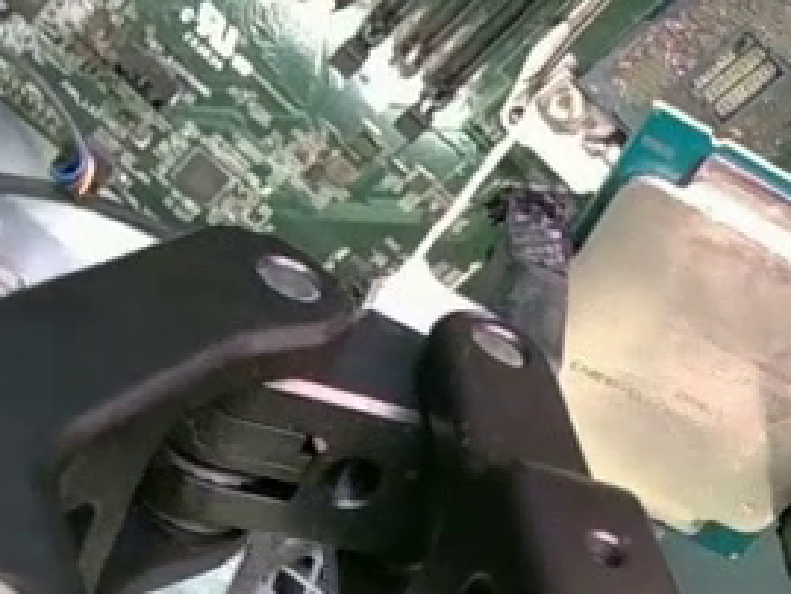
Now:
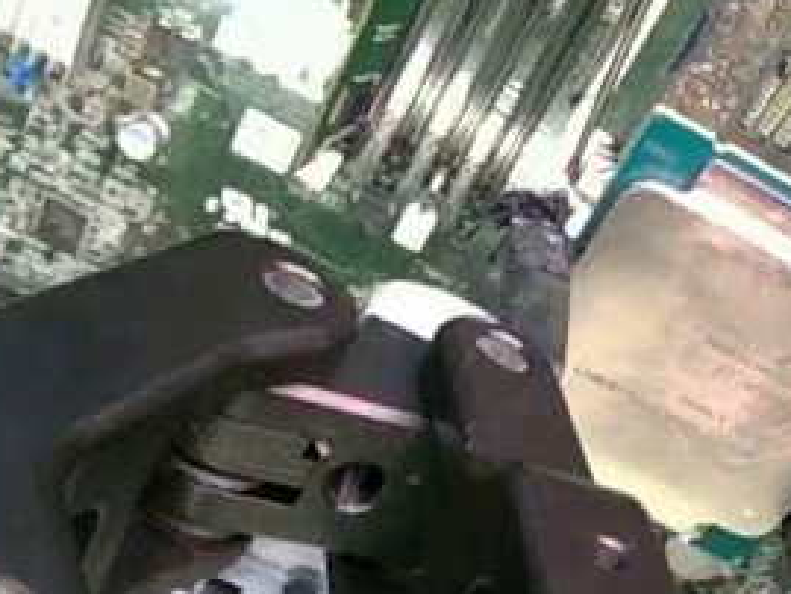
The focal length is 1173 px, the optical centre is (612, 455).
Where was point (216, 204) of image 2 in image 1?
[191, 15]
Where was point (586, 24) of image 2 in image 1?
out of view
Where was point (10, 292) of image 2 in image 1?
out of view
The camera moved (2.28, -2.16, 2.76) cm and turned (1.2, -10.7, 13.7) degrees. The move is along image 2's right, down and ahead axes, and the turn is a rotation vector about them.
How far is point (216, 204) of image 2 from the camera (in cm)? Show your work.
Same point in image 1: (191, 15)
Lens distortion: small
With the camera's turn undone = (191, 15) rotated by (-1.2, 10.7, -13.7) degrees = (343, 145)
Shift in x = 343 − 216 = 127 px
Pixels from centre = 343 − 612 = -269 px
Depth = (focal length × move right − pixels from centre × move ahead) / shift = (1173 × 2.28 − (-269) × 2.76) / 127 = (2674.44 − (-742.44)) / 127 = 3416.88 / 127 = 26.9 cm
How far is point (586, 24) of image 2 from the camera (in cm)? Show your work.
Same point in image 1: out of view, so can't triangulate
Estimated depth ≈ 24.2 cm
